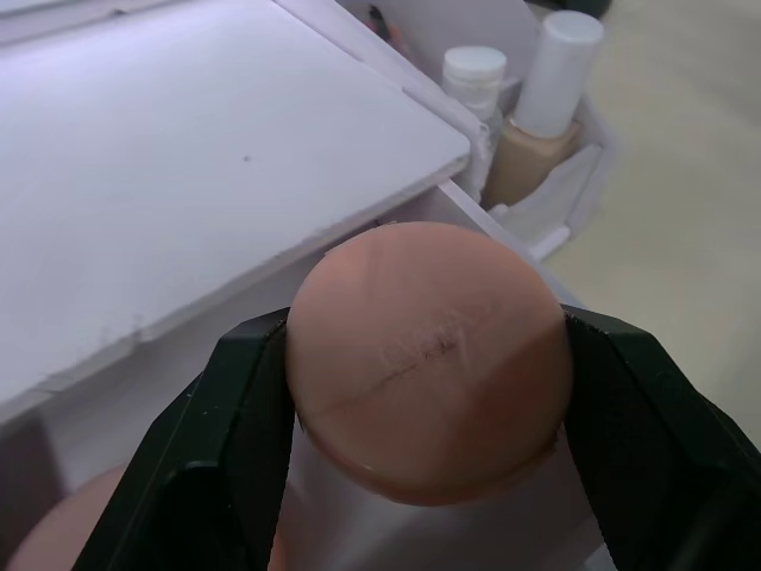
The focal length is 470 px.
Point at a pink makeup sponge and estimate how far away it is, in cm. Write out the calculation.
Pixel: (427, 356)
Edges: (287, 364), (571, 364)
Apparent span = 571 - 287 = 284 px
True span ~ 5.0 cm
Depth = focal length * true span / apparent span = 470 * 5.0 / 284 = 8.3 cm
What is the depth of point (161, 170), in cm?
12.6
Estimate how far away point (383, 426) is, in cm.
7.6
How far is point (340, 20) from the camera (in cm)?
16.7
